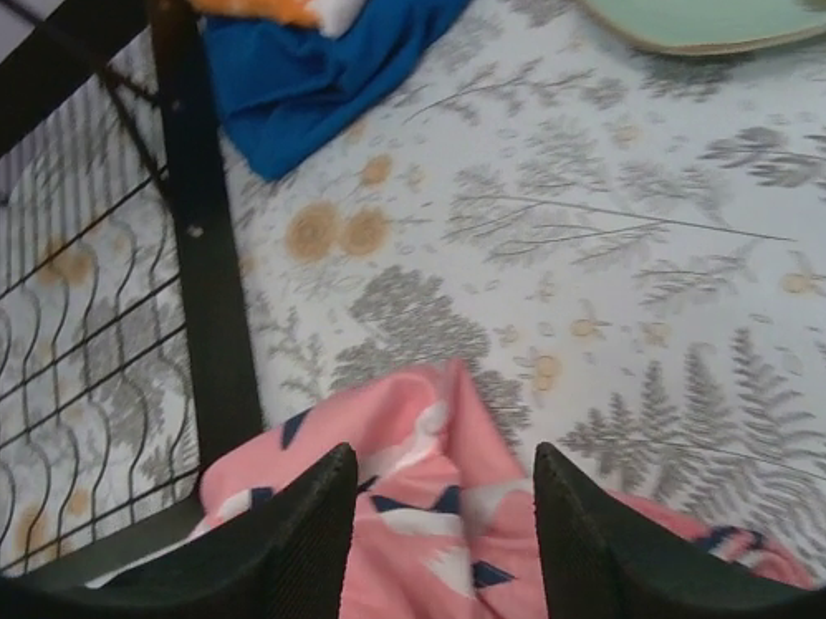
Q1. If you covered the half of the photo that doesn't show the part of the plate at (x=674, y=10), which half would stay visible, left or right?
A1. right

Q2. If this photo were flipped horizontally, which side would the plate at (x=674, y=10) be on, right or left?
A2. left

